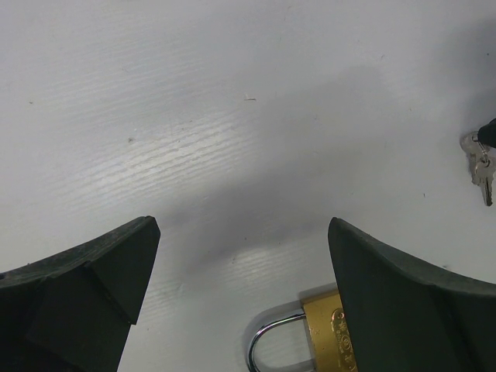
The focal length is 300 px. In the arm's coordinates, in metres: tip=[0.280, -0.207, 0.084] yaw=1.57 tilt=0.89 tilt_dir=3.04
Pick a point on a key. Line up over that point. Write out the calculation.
Key: pixel (481, 172)
Where the gripper would land: (233, 209)
Gap right in the image: about 0.202 m
Gap up in the image: about 0.029 m
Image right, in the arm's axes = (cos(yaw), sin(yaw)) = (cos(1.57), sin(1.57)) = (0.001, 1.000)
Image up, in the arm's axes = (-sin(yaw), cos(yaw)) = (-1.000, 0.001)
Move = gap right * image right + gap up * image up = 0.202 * (0.001, 1.000) + 0.029 * (-1.000, 0.001) = (-0.029, 0.202) m
Goal = tip + move = (0.280, -0.207) + (-0.029, 0.202) = (0.251, -0.005) m
Distance to move = sqrt((-0.029)^2 + 0.202^2) = 0.204 m
Already lined up (within 0.02 m)? 0.204 >= 0.02, so no
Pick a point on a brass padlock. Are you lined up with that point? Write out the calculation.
Brass padlock: pixel (322, 311)
Where the gripper would land: (233, 209)
Gap right in the image: about 0.064 m
Gap up in the image: about -0.075 m
Image right, in the arm's axes = (cos(yaw), sin(yaw)) = (cos(1.57), sin(1.57)) = (0.001, 1.000)
Image up, in the arm's axes = (-sin(yaw), cos(yaw)) = (-1.000, 0.001)
Move = gap right * image right + gap up * image up = 0.064 * (0.001, 1.000) + (-0.075) * (-1.000, 0.001) = (0.075, 0.064) m
Goal = tip + move = (0.280, -0.207) + (0.075, 0.064) = (0.355, -0.143) m
Distance to move = sqrt(0.075^2 + 0.064^2) = 0.099 m
Lined up (within 0.02 m)? 0.099 >= 0.02, so no
